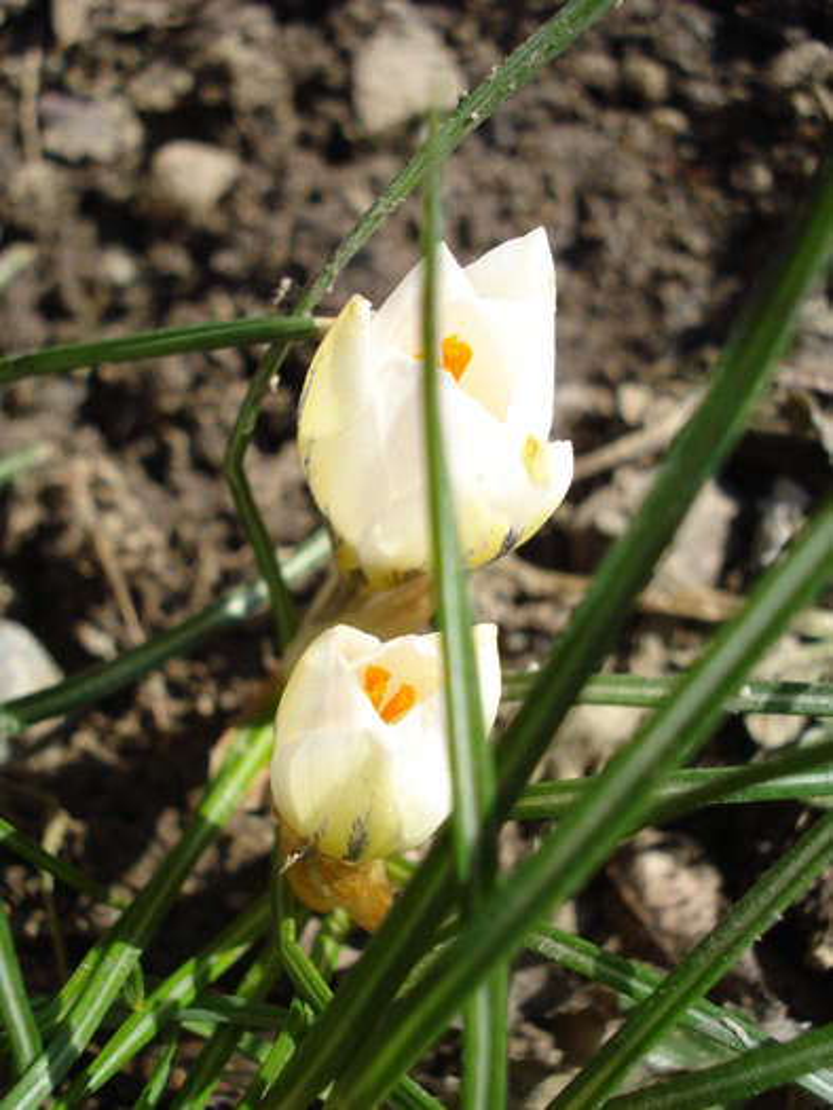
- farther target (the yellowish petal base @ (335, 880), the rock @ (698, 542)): The rock
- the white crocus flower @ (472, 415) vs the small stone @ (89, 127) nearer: The white crocus flower
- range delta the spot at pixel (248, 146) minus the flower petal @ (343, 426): 100 millimetres
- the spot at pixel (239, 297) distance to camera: 237 millimetres
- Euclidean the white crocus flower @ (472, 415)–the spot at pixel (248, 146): 124 millimetres
